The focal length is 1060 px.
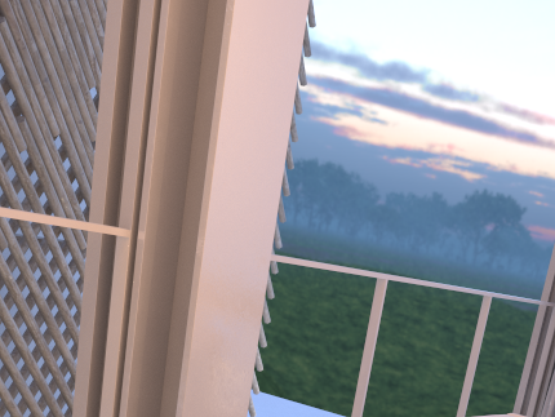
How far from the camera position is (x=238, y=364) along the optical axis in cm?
141

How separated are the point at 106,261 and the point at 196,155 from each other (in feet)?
0.52

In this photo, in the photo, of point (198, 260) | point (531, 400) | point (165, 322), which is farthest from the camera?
point (531, 400)

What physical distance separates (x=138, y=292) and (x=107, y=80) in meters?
0.22

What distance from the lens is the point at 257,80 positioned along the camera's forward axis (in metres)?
1.37

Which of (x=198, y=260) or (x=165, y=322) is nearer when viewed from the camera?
(x=198, y=260)

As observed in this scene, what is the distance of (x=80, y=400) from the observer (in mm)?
1383

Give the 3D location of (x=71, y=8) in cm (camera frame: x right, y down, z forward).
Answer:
(-60, -52, 385)

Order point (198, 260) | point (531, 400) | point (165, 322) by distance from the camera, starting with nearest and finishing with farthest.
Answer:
point (198, 260) → point (165, 322) → point (531, 400)

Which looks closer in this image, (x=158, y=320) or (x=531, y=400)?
(x=158, y=320)

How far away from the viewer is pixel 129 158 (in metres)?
1.37

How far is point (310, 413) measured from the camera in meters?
12.6

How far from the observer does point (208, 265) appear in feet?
4.34

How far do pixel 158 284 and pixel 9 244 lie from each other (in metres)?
2.35

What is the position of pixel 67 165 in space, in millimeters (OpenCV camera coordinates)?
(-970, -153, 5725)

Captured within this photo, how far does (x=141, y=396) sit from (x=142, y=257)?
16cm

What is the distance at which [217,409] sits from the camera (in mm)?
1376

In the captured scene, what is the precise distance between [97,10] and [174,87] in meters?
2.67

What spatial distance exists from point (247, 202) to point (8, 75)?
2352mm

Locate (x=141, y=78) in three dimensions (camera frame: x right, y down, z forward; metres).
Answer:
(-0.14, -0.12, 1.36)

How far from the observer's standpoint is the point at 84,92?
393 centimetres

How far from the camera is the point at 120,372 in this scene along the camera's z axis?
1365mm
